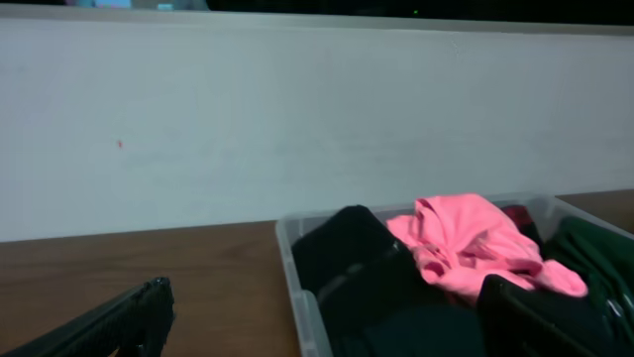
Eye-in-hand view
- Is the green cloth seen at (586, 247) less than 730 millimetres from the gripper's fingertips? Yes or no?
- Yes
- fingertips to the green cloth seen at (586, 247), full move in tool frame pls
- 283 millimetres to the right, 140 millimetres down, 201 millimetres forward
